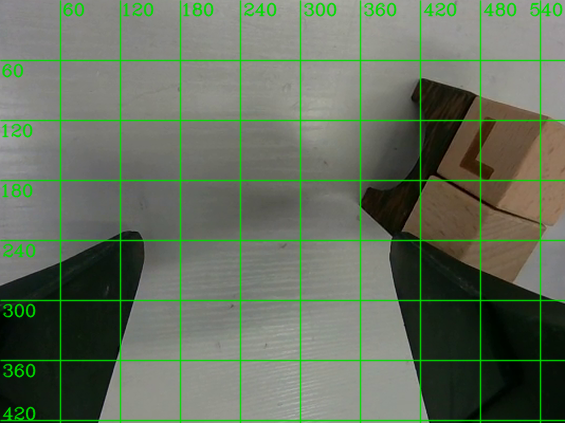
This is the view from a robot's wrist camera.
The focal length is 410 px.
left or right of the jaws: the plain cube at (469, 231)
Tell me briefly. Hmm, right.
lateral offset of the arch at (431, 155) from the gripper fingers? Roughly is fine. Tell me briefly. Approximately 0.06 meters right.
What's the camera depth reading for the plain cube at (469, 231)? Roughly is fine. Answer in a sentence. It's roughly 0.13 meters from the lens.
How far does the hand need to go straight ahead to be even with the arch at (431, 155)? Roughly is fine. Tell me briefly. Still 0.03 meters.
